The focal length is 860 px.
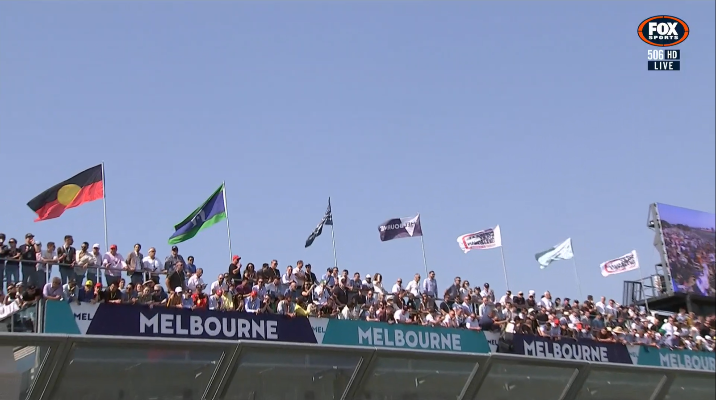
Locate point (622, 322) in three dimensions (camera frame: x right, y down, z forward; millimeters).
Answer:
(8878, 4102, 28984)

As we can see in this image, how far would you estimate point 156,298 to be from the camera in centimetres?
1767

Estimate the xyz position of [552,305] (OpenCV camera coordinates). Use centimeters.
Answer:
(626, 339, 2784)

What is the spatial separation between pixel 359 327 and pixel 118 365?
28.2 ft

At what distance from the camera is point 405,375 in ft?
48.5

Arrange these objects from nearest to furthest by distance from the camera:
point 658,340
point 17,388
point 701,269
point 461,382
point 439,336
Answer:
point 17,388
point 461,382
point 439,336
point 658,340
point 701,269

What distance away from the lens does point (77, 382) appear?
40.5 ft

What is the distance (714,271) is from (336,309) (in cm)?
2804

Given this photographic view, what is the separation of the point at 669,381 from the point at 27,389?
1211 centimetres

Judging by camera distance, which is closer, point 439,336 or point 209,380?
point 209,380

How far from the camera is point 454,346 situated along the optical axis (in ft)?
70.9

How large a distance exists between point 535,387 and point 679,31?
43.5ft

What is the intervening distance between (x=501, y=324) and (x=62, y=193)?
11.7m

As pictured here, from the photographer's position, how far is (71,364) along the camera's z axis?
12.2 m

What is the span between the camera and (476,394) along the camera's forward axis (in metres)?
15.6

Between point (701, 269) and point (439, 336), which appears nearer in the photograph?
point (439, 336)

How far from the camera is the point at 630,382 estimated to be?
1702 centimetres

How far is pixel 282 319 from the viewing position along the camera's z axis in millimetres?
18906

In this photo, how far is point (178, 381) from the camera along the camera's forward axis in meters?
13.2

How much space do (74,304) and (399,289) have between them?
10.0 meters

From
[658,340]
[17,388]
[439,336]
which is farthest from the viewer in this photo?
[658,340]

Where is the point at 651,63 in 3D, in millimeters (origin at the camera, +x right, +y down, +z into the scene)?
(8383, -3904, 24703)

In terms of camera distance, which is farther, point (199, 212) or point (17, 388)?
point (199, 212)
